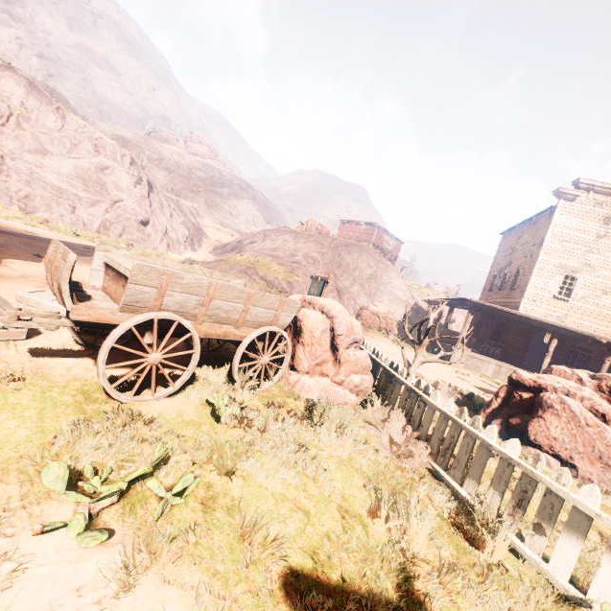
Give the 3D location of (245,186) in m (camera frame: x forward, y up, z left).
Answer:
(68.12, 26.43, 13.47)

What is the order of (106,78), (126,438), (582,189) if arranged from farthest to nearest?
(106,78) → (582,189) → (126,438)

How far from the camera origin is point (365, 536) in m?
2.54

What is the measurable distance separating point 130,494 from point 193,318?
216 centimetres

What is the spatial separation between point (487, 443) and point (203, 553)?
3166mm

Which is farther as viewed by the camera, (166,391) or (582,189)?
(582,189)

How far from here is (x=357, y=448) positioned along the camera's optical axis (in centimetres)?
414

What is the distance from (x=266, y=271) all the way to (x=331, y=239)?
12.2m

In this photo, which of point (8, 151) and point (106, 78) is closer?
point (8, 151)

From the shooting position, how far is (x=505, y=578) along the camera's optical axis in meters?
2.75

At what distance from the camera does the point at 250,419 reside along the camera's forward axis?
3991mm

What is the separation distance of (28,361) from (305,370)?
3.88 meters

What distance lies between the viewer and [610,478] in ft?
18.1

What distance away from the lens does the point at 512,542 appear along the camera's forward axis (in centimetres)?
311

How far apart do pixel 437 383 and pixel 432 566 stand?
7045 mm

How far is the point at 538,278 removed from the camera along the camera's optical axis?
63.2 ft

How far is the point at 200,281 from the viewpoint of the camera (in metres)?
3.93

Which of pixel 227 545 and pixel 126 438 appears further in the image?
pixel 126 438

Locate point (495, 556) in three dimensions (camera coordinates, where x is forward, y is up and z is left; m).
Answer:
(2.89, -2.37, -1.79)

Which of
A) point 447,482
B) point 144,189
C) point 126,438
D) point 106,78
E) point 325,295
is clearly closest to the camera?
point 126,438

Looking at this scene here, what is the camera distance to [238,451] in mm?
3288

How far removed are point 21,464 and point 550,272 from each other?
24396mm

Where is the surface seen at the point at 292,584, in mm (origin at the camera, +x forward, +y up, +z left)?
(2091, -1903, 93)
